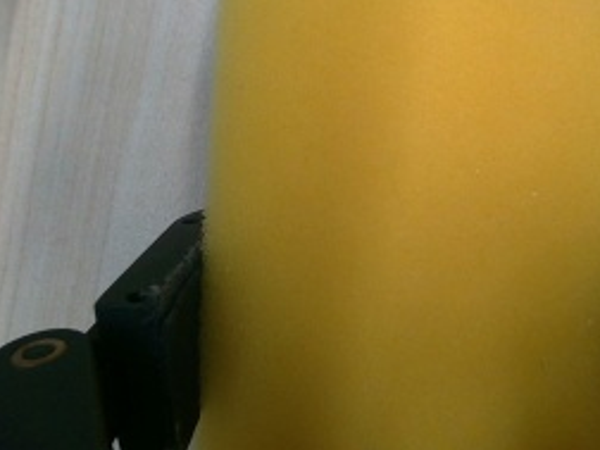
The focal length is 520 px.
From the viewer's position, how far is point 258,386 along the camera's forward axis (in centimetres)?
7.5

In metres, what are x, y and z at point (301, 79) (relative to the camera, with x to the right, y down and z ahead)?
(0.000, -0.019, 0.068)

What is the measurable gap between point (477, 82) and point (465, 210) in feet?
0.056

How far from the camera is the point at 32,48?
0.124 meters

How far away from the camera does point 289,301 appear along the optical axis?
0.235ft

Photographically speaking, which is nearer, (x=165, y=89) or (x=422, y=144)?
(x=422, y=144)

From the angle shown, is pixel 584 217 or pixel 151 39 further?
pixel 151 39

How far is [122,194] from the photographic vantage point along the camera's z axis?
0.122 metres

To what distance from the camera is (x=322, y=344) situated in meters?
0.071

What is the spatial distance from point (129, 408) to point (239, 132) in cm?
4.0

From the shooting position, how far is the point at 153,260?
0.262 feet

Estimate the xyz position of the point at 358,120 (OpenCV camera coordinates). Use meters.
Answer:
(0.008, -0.014, 0.067)

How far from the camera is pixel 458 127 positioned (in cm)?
6.5

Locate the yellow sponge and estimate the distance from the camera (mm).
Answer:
[434, 205], 67 mm

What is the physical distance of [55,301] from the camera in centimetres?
12.4

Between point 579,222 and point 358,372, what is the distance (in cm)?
3.6
